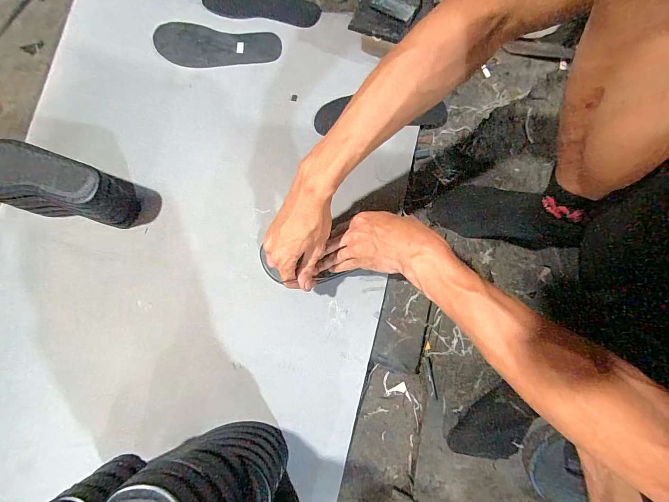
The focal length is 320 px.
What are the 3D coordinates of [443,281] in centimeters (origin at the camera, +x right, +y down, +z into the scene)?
(11.4, 3.2, 33.1)

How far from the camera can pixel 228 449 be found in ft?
1.358

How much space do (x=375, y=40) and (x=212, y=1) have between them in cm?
36.3

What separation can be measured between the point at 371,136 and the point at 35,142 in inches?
23.75

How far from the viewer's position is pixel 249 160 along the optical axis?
57.7 cm

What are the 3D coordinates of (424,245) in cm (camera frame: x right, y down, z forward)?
(10.0, -0.7, 35.2)

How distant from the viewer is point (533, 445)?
467 mm

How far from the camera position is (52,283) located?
0.537 m

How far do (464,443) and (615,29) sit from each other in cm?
52.4

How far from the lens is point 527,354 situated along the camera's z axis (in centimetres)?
27.6

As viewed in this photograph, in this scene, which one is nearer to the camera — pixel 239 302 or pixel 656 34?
pixel 656 34

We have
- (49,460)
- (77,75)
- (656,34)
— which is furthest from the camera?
(77,75)

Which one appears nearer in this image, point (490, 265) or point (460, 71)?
point (460, 71)

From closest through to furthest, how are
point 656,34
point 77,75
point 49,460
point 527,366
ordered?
point 656,34
point 527,366
point 49,460
point 77,75

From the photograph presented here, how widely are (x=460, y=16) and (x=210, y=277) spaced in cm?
48.2

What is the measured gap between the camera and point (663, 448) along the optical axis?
21.3cm

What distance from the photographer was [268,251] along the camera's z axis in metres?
0.405

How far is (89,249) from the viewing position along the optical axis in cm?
55.0

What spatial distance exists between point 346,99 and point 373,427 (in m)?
0.585

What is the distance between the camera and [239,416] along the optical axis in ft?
1.663

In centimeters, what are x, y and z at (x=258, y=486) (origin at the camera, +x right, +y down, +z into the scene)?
(-9.5, 29.7, 39.8)

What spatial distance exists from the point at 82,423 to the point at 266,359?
1.017 feet
